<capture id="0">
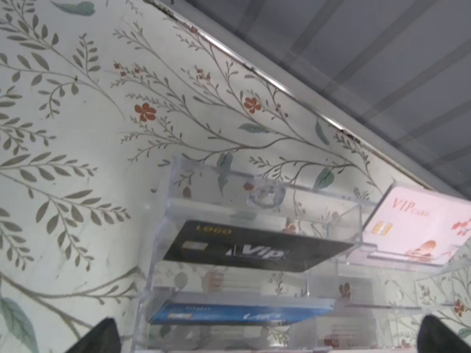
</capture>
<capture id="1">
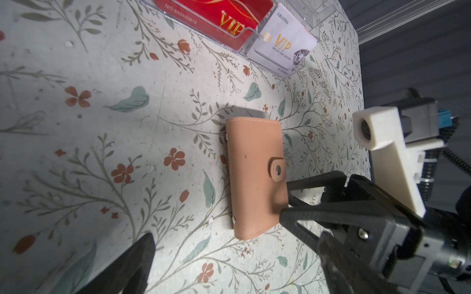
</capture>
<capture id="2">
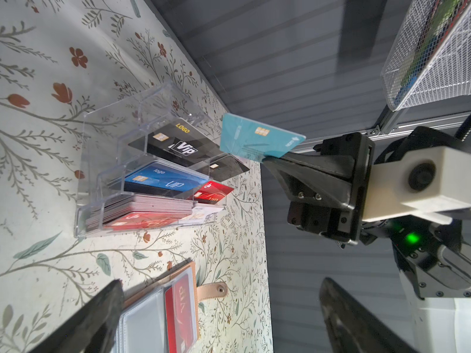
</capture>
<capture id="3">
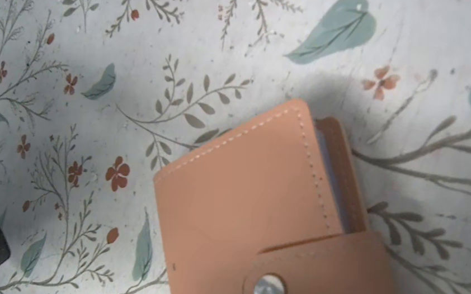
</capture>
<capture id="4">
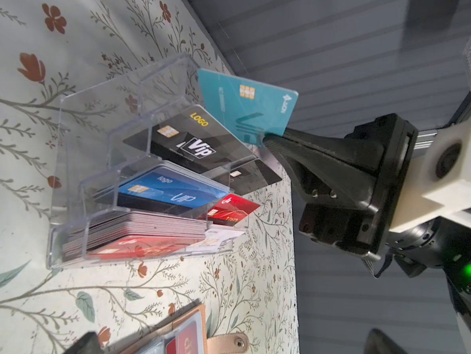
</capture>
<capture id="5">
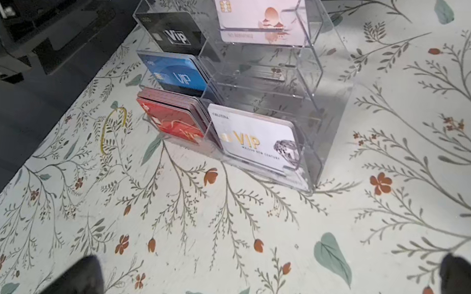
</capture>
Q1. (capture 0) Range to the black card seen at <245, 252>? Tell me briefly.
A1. 15.5 centimeters, roughly.

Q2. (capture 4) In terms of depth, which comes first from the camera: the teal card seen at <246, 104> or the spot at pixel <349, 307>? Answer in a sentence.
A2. The teal card seen at <246, 104> is closer to the camera.

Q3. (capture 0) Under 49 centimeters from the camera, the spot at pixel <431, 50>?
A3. yes

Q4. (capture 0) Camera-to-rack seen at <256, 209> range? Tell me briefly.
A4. 24.2 centimeters, roughly.

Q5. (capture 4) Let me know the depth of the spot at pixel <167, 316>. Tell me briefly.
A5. Around 24.5 centimeters.

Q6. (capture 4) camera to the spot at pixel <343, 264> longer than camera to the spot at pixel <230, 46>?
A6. yes

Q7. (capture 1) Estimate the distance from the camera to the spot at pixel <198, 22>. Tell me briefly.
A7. About 14.8 centimeters from the camera.

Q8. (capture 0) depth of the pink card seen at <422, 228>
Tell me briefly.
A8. Approximately 17.6 centimeters.

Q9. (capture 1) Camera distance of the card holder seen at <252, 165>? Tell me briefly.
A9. It's about 15.7 centimeters away.

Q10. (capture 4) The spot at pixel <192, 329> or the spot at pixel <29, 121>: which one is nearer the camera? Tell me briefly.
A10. It looks like the spot at pixel <29, 121> is nearer.

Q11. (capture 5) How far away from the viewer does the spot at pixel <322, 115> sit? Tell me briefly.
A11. The spot at pixel <322, 115> sits about 27.2 centimeters away.

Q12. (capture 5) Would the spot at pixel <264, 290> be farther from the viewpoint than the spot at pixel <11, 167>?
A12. no

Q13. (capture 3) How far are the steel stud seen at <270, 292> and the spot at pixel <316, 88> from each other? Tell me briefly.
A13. Straight line: 7.4 centimeters.

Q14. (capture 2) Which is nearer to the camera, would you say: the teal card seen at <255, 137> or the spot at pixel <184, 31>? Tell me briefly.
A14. The teal card seen at <255, 137>, it seems.

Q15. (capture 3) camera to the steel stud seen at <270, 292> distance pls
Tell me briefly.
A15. I'd say 10.4 centimeters.

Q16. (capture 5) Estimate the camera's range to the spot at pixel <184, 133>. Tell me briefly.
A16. Estimated at 32.4 centimeters.

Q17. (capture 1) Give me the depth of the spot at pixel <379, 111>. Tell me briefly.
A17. Maybe 13.4 centimeters.

